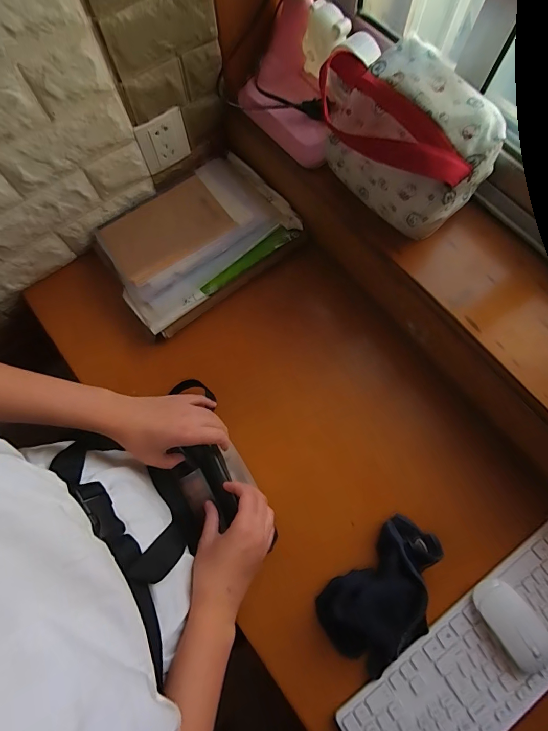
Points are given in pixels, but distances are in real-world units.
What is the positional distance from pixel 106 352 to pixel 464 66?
2.258 ft

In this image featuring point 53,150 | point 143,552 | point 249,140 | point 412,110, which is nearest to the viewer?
point 143,552

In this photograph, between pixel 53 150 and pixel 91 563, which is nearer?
pixel 91 563

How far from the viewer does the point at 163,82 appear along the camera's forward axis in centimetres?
54.1

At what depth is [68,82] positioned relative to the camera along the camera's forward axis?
1.515ft

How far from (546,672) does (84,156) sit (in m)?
0.966

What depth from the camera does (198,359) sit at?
659mm

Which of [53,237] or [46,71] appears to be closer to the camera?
[46,71]

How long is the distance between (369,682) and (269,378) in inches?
18.33

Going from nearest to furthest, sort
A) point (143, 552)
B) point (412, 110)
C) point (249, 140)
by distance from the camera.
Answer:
point (143, 552) < point (412, 110) < point (249, 140)

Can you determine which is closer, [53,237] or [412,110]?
[412,110]

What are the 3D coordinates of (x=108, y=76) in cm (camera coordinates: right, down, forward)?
(-22.5, -39.2, 48.7)

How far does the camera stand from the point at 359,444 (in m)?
0.644

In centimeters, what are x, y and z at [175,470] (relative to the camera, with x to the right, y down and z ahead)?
(-13.4, 14.1, 48.5)

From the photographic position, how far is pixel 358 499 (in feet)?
1.980

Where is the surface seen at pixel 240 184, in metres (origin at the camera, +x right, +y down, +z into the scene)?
(-0.063, -0.339, 0.673)

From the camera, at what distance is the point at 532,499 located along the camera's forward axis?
1.831 feet

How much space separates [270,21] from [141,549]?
0.719m

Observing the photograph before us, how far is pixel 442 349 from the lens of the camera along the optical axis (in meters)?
0.567

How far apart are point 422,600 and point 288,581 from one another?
0.187m

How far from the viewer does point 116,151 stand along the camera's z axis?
57.3 cm

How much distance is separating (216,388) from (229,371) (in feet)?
0.130

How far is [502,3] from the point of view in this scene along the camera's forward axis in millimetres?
401
